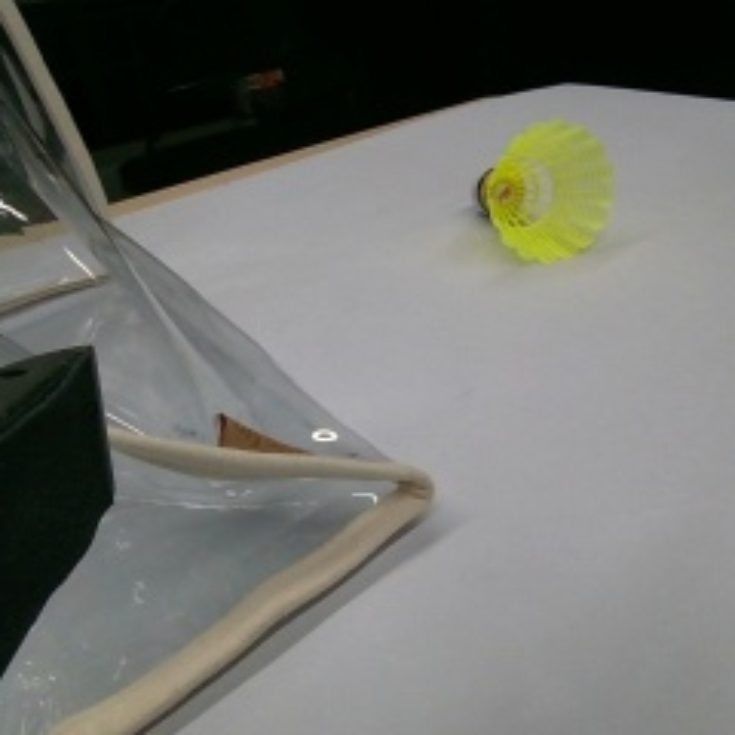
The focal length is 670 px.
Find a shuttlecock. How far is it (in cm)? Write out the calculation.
Pixel: (546, 191)
Edges: (521, 133), (580, 251)
Apparent size = sqrt((580 - 521)^2 + (251 - 133)^2) = 132 px
Real size: about 6.3 cm
Distance = focal length * real size / apparent size = 670 * 6.3 / 132 = 32.0 cm
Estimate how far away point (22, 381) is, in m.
0.081
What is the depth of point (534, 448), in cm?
20.6
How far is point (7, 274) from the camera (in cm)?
30.2
